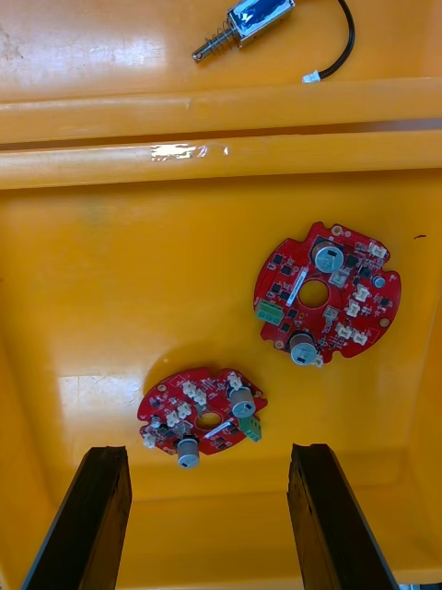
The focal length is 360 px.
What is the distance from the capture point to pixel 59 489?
0.303m

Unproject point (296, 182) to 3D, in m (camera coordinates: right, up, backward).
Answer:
(0.049, 0.061, -0.213)

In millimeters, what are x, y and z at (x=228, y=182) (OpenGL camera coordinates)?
(10, 61, -213)

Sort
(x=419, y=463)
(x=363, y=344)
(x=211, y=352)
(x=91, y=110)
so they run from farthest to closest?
(x=419, y=463), (x=211, y=352), (x=363, y=344), (x=91, y=110)

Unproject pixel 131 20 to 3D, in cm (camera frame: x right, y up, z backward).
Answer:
(-4.1, 13.5, -18.2)

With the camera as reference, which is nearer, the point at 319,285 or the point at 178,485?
the point at 319,285

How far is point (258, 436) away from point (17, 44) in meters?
0.282

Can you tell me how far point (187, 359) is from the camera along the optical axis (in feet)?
0.847

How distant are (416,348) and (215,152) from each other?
21.1 cm

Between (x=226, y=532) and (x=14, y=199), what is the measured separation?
0.951 feet

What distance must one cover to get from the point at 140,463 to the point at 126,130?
0.257m

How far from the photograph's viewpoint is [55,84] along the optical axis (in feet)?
0.629

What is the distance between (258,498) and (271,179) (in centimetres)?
26.2

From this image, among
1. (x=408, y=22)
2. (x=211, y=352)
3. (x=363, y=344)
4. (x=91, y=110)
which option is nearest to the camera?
(x=91, y=110)

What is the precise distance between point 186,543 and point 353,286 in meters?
0.236

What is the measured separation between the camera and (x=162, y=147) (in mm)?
145

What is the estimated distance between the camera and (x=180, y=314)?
0.245 metres

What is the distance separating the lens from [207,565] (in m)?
0.268

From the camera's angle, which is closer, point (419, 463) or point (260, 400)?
point (260, 400)

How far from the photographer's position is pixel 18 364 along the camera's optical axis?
0.842 ft

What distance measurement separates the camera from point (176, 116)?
0.140m

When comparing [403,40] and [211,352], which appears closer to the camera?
[403,40]

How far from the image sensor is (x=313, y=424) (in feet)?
0.929
